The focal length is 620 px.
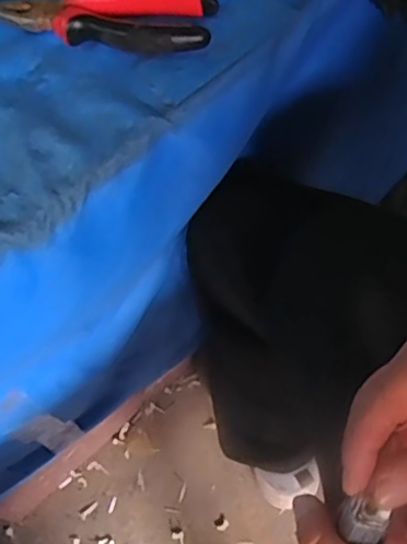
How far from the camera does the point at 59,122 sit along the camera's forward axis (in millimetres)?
393

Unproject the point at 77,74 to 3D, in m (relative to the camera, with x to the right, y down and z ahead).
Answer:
(-0.085, -0.132, 0.413)

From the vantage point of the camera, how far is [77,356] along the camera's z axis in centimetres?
62.9

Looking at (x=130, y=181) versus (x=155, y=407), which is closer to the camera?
(x=130, y=181)

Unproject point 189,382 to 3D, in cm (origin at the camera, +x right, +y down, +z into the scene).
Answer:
(-2.1, 17.2, 96.6)

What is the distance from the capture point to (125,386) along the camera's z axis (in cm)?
76.2

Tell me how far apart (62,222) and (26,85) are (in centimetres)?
10.6

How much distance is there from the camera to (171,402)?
956 millimetres

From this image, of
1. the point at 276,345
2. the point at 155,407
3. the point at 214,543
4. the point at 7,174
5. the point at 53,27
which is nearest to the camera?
the point at 7,174

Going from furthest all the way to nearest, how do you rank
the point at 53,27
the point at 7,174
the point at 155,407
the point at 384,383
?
the point at 155,407 → the point at 53,27 → the point at 7,174 → the point at 384,383

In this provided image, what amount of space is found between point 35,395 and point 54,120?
1.077 feet

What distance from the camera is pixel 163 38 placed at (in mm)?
399

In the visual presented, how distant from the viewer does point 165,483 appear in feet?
2.979

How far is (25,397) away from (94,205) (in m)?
0.302

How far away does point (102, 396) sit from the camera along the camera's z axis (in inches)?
29.19

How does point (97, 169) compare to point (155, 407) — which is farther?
point (155, 407)

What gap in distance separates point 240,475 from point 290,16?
0.672m

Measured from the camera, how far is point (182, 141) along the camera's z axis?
0.412 meters

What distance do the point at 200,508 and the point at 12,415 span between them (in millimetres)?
381

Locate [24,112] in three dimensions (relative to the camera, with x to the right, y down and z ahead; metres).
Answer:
(-0.114, -0.102, 0.394)

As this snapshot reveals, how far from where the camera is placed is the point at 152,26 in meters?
0.401

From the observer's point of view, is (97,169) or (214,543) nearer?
(97,169)

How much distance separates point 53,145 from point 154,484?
2.144 ft
